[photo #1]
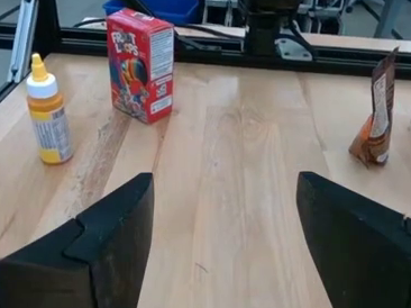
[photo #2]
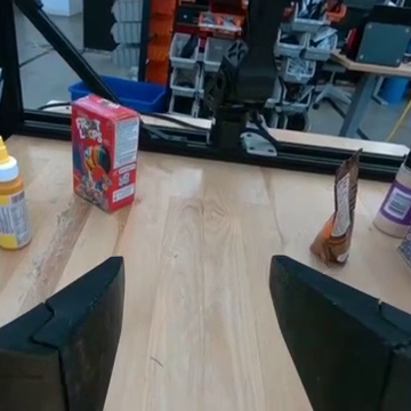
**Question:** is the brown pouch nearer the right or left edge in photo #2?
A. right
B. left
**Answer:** A

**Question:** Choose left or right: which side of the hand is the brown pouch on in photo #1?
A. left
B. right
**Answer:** B

